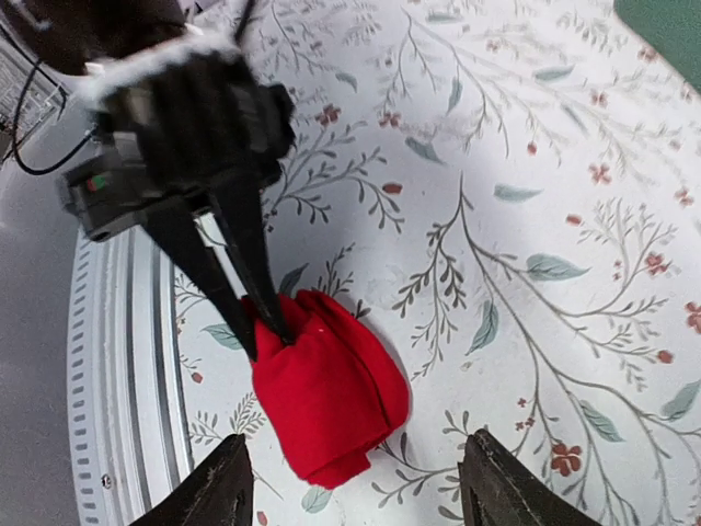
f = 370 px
Question: Who's closer to the camera, the spot at column 639, row 296 or the spot at column 242, row 454? Format: JSON
Answer: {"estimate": "spot at column 242, row 454"}

Question: How much distance lies between the spot at column 410, row 473 and the spot at column 345, row 25, point to point? [centimeters] Format: JSON
Answer: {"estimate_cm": 33.9}

Question: So which is further, the spot at column 345, row 25 or the spot at column 618, row 476? Format: JSON
Answer: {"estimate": "spot at column 345, row 25"}

Question: Please report the distance between the lens and the spot at column 410, row 473. [centimeters] Format: JSON
Answer: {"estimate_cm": 14.5}

Question: Please estimate how far the spot at column 618, row 476 lies from the spot at column 242, row 454. [centimeters] Format: JSON
Answer: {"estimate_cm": 15.3}

